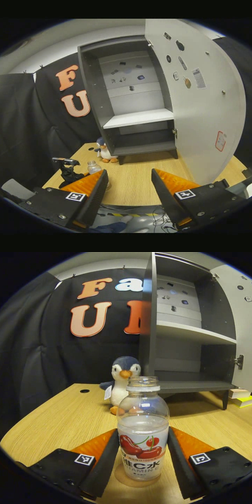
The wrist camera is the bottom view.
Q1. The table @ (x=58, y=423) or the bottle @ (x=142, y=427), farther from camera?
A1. table

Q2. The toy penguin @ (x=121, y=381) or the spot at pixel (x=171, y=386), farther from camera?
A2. toy penguin @ (x=121, y=381)

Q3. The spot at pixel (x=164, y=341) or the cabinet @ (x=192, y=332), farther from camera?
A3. spot at pixel (x=164, y=341)

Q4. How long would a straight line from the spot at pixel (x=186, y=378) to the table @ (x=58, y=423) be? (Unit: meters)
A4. 0.514

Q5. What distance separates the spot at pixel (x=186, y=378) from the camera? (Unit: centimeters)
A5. 40.0

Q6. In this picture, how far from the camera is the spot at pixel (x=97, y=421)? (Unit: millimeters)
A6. 348

